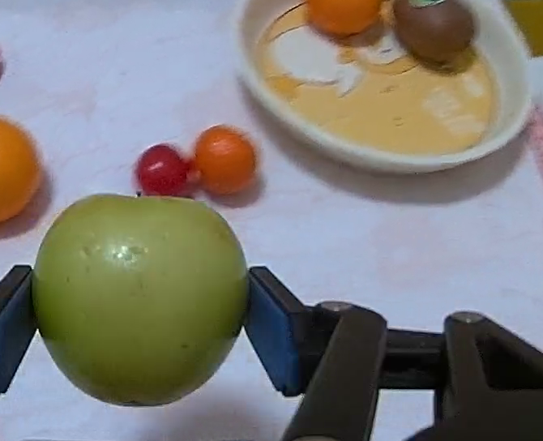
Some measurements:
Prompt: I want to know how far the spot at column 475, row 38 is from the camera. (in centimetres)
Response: 40.6

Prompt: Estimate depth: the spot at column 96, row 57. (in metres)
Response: 0.382

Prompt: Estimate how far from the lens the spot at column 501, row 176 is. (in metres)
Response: 0.355

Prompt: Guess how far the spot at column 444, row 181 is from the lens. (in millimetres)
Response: 349

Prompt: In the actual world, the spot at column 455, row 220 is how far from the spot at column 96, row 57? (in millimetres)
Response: 251

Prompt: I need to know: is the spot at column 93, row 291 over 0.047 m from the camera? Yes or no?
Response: yes

